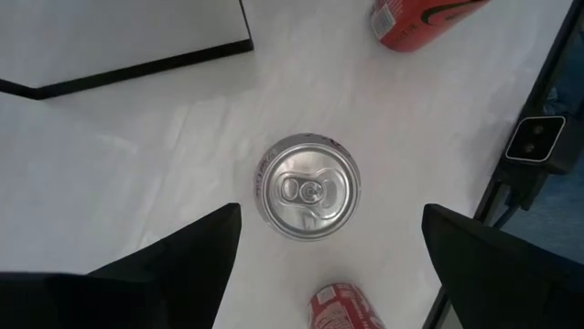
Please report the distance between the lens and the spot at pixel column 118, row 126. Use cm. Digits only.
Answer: 27.1
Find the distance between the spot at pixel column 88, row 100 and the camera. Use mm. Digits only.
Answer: 269
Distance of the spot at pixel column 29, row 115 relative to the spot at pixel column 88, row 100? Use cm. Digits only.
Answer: 5.3
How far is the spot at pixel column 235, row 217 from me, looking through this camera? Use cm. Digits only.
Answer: 10.3
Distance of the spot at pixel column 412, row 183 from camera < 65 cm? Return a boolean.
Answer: true
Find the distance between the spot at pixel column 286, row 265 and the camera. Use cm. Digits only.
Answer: 28.4
